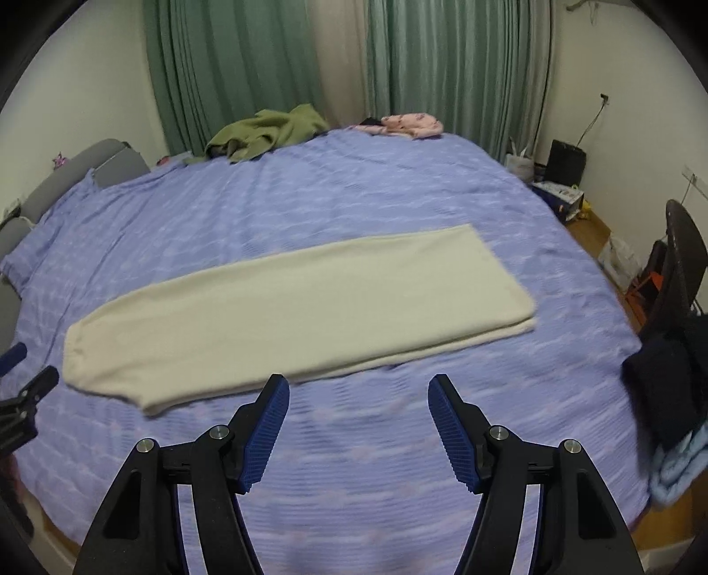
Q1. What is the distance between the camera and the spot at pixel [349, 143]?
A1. About 96.9 centimetres

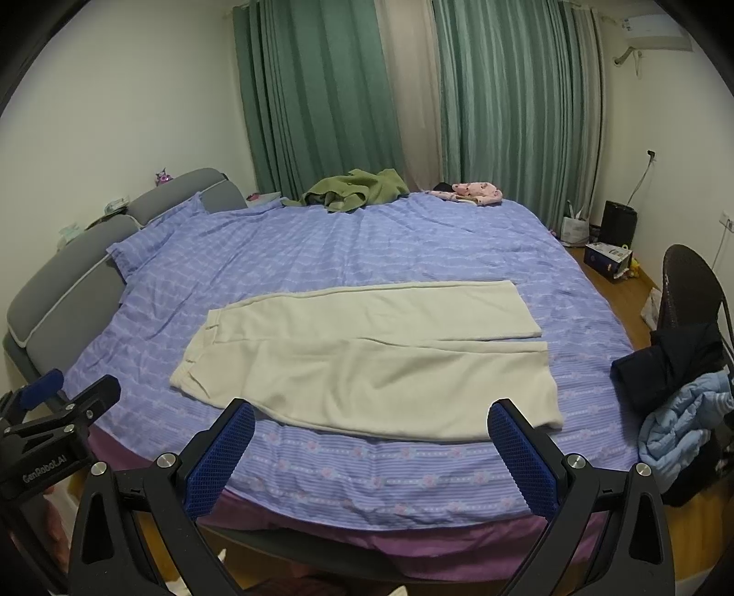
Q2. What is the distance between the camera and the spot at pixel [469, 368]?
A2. About 54.8 centimetres

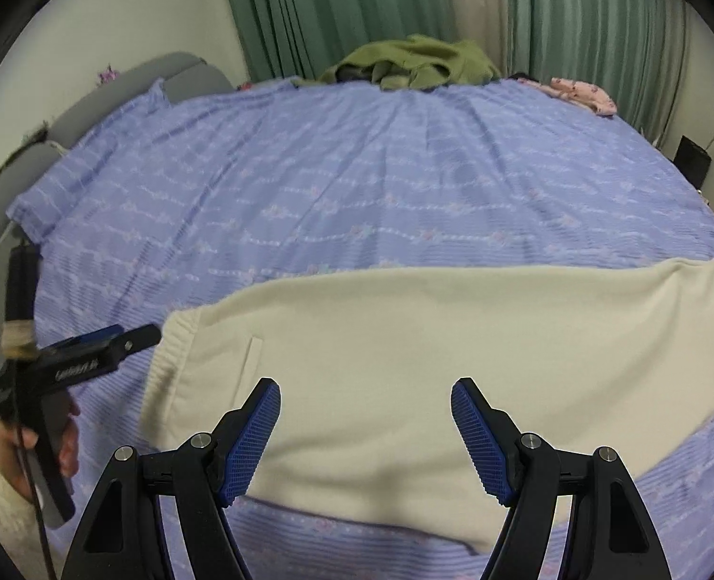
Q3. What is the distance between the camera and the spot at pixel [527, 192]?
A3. About 35.6 centimetres

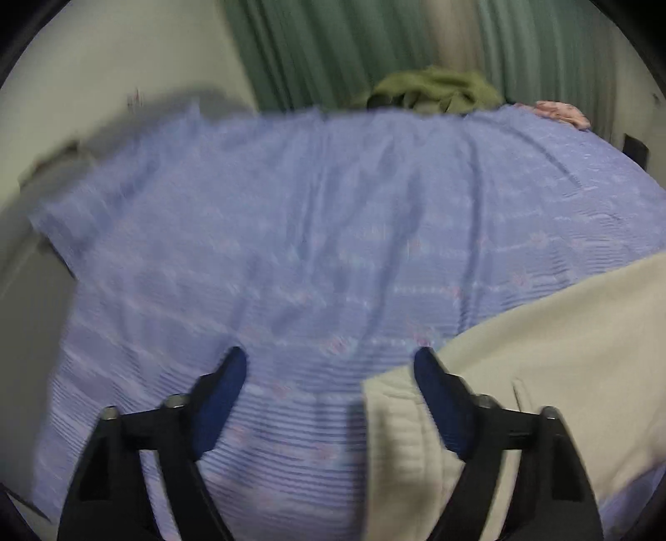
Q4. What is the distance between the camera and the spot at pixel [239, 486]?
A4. About 15.9 centimetres

